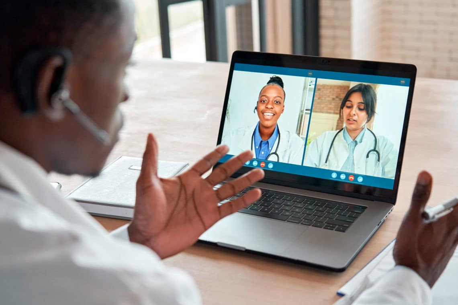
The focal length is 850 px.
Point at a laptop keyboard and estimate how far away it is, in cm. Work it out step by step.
Location: (303, 210)
Edges: (222, 202), (358, 216)
Size in pixels = sqrt((358 - 222)**2 + (216 - 202)**2) = 137 px
Physical size ~ 22.4 cm
Depth = focal length * physical size / size in pixels = 850 * 22.4 / 137 = 139.0 cm
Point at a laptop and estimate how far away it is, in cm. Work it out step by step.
Location: (313, 153)
Edges: (287, 259), (336, 58)
Size in pixels = sqrt((336 - 287)**2 + (259 - 58)**2) = 207 px
Physical size ~ 34.8 cm
Depth = focal length * physical size / size in pixels = 850 * 34.8 / 207 = 142.9 cm
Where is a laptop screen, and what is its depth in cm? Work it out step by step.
Location: (317, 123)
Edges: (225, 109), (401, 135)
Size in pixels = sqrt((401 - 225)**2 + (135 - 109)**2) = 178 px
Physical size ~ 30.4 cm
Depth = focal length * physical size / size in pixels = 850 * 30.4 / 178 = 145.2 cm
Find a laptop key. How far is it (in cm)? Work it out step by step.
Location: (264, 214)
Edges: (238, 210), (287, 218)
Size in pixels = sqrt((287 - 238)**2 + (218 - 210)**2) = 50 px
Physical size ~ 8.1 cm
Depth = focal length * physical size / size in pixels = 850 * 8.1 / 50 = 137.7 cm
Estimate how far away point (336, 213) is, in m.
1.39
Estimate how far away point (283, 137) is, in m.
1.48
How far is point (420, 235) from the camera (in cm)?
119.3
